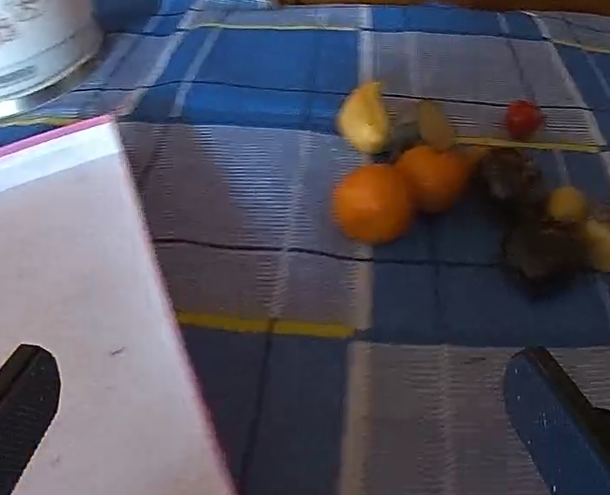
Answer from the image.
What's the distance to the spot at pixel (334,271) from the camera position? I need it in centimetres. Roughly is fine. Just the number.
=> 27
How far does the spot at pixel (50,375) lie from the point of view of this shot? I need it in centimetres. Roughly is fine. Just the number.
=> 10
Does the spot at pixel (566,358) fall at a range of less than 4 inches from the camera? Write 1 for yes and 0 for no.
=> 0
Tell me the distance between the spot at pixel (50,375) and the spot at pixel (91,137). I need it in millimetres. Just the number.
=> 256
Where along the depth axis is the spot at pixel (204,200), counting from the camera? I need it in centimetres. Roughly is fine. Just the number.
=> 31
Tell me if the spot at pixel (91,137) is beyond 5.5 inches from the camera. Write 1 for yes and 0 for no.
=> 1
